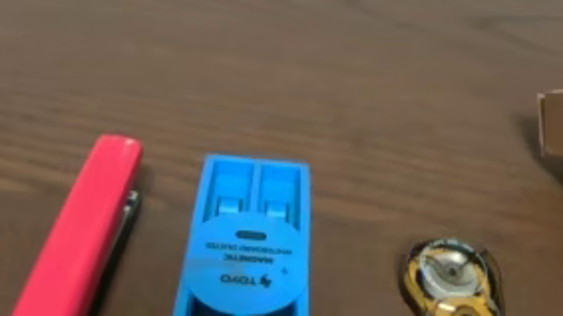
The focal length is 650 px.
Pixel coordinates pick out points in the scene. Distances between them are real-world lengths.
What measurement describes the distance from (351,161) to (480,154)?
85 millimetres

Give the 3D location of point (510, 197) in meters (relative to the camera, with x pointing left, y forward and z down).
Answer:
(-0.131, 0.358, 0.023)

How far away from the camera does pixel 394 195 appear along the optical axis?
350mm

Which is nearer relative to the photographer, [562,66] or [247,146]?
[247,146]

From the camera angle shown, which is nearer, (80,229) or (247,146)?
(80,229)

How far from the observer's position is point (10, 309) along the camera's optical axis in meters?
0.277

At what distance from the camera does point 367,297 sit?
0.297 meters

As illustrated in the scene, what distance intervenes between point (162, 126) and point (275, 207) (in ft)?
0.338

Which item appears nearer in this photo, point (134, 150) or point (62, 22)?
point (134, 150)

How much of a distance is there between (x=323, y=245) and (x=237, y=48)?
0.576ft

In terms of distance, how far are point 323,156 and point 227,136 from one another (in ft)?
0.178

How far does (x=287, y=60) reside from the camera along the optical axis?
1.433 ft

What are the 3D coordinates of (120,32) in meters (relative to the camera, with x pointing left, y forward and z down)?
(0.102, 0.437, -0.082)

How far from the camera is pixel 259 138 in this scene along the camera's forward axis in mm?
374

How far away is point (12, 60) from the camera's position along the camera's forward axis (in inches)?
15.78

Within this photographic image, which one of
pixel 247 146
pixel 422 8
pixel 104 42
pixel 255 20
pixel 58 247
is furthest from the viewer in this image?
pixel 422 8

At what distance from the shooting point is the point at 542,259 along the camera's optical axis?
32.4 cm

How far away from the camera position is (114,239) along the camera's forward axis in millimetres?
278

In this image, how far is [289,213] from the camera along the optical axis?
0.300 meters

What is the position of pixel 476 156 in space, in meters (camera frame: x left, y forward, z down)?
(-0.119, 0.383, -0.001)

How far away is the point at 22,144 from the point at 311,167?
14.7 centimetres

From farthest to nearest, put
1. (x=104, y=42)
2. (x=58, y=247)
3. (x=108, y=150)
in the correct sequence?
(x=104, y=42)
(x=108, y=150)
(x=58, y=247)

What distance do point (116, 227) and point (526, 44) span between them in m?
0.364
